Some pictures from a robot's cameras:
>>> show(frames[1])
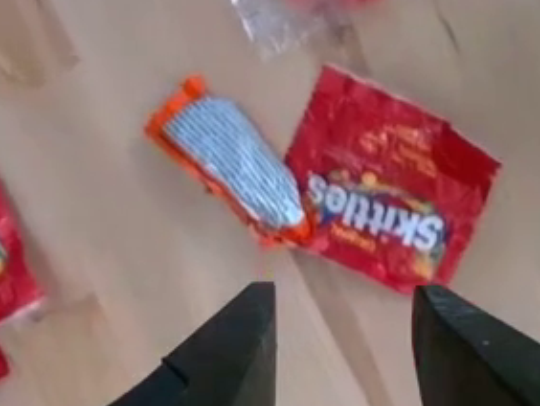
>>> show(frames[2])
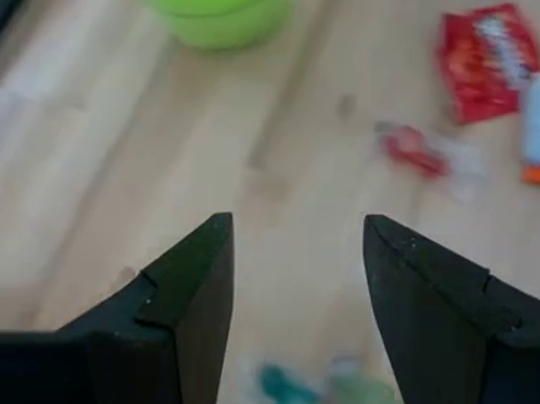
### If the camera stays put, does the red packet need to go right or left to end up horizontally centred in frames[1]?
left

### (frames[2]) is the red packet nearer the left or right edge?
right

